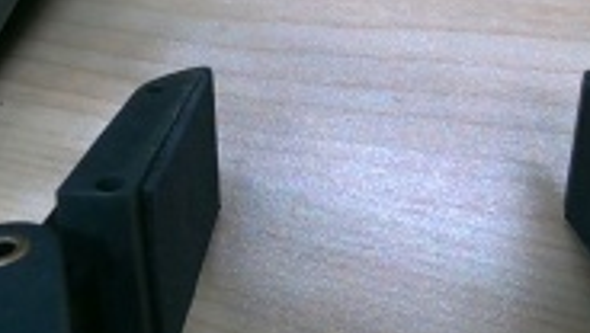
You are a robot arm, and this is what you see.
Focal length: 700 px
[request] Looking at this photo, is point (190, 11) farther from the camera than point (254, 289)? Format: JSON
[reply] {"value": true}
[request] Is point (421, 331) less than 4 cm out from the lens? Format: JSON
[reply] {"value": false}
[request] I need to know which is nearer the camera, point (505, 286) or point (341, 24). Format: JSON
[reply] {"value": "point (505, 286)"}
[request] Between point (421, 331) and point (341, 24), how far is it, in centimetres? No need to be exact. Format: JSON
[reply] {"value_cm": 5}
